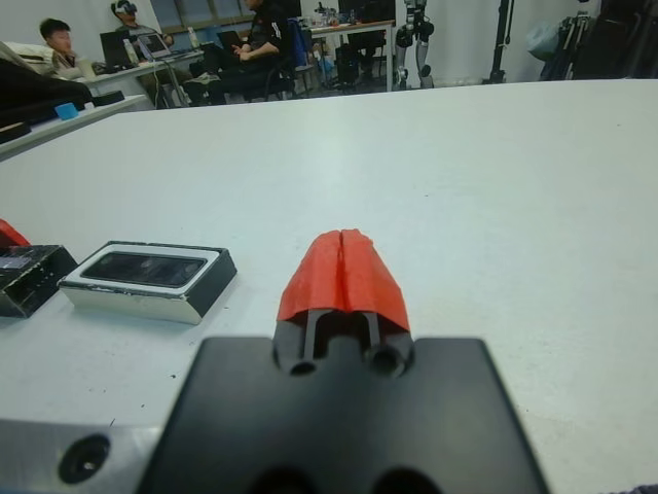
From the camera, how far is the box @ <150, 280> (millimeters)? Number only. 187
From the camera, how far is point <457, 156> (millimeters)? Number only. 294
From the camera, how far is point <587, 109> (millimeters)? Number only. 350
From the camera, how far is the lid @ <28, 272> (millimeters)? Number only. 210
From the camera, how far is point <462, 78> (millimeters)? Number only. 2394
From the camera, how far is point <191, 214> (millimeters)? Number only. 287
